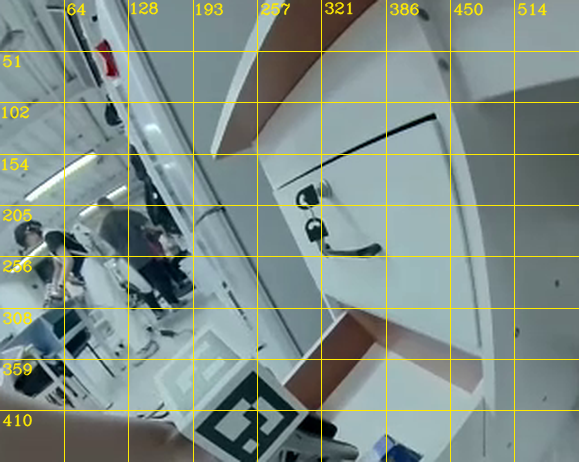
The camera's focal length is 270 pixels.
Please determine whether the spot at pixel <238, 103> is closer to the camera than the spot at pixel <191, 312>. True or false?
true
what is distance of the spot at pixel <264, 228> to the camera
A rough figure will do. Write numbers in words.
eighty-six centimetres
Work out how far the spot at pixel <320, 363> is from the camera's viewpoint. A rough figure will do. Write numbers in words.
forty-five centimetres
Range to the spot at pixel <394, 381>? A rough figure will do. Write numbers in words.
thirty-eight centimetres
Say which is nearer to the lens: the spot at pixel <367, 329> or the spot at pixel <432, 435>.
the spot at pixel <432, 435>
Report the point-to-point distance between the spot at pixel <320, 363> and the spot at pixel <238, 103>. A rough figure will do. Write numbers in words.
forty-one centimetres
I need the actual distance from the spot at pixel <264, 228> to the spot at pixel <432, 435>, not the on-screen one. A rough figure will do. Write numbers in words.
seventy-one centimetres
